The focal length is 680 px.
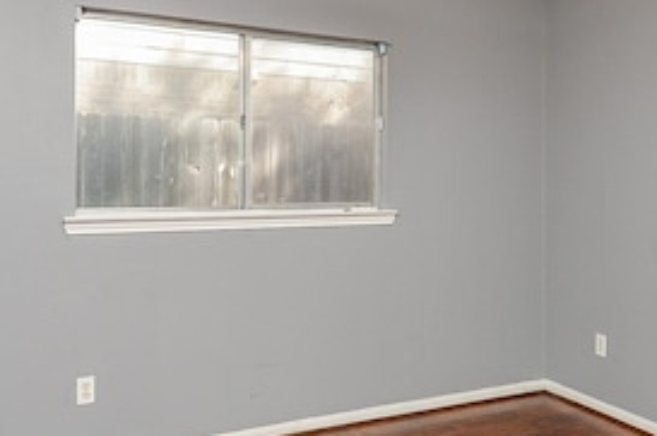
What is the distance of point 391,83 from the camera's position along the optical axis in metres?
3.60

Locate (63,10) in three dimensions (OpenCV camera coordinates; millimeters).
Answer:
(-1103, -878, 2952)

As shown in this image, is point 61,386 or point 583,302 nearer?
point 61,386

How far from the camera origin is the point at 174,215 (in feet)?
10.3

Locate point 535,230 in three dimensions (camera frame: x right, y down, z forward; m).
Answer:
(1.25, 0.07, 3.98)

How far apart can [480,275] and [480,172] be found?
1.95 feet

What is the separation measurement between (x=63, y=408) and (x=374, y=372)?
4.84 feet

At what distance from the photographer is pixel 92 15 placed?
3.04m

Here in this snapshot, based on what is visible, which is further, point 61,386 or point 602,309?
point 602,309

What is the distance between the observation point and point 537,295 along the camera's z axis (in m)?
3.99

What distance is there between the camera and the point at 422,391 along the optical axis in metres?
3.70

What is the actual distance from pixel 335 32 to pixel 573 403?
2.45m

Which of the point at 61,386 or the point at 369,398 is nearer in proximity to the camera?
the point at 61,386

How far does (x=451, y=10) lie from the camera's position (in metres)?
3.70

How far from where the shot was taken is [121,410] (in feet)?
10.1

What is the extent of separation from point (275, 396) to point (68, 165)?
1435 millimetres

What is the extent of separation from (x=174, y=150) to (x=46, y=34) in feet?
2.32

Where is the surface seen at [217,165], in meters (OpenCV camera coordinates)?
(-0.51, -0.26, 3.29)

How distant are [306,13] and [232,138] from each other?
731mm

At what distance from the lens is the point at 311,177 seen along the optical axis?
3501 millimetres

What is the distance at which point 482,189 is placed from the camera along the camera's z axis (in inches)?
151
